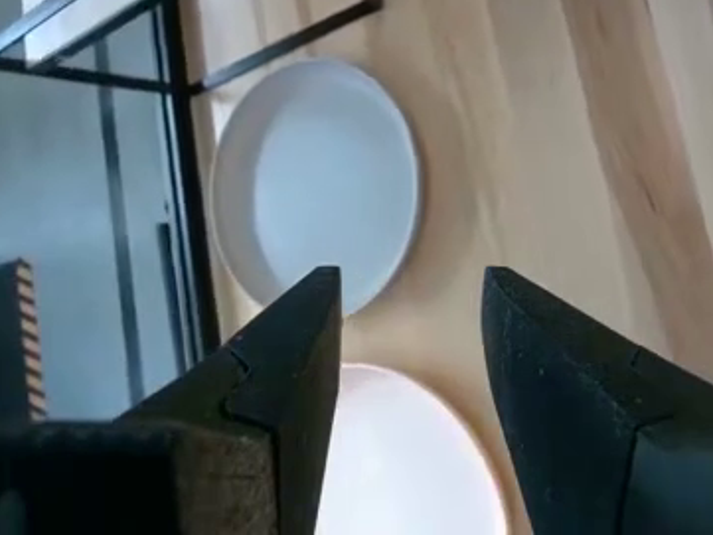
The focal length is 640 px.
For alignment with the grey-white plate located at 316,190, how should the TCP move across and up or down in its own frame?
left: 4.4 cm / down: 10.8 cm
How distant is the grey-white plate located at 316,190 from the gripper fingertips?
36.1 cm
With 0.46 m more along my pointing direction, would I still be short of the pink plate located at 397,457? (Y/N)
N
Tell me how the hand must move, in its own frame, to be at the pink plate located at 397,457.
right: 1.3 cm / down: 25.6 cm / forward: 23.7 cm
